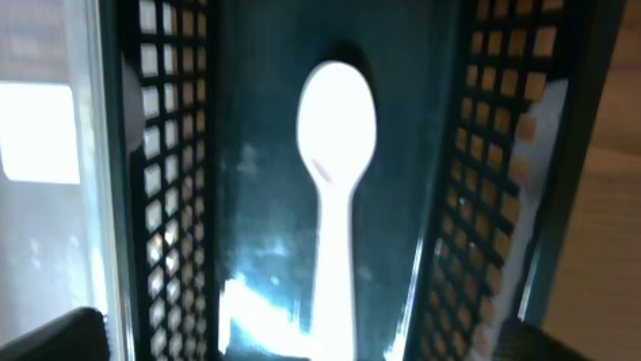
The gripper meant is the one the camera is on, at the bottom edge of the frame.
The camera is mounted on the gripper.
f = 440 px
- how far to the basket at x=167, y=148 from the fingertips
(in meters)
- about 0.081m
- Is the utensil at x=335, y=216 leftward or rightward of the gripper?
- right
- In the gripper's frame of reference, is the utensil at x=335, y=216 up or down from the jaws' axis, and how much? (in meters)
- down: 0.027m
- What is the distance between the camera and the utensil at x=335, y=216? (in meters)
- about 0.206m
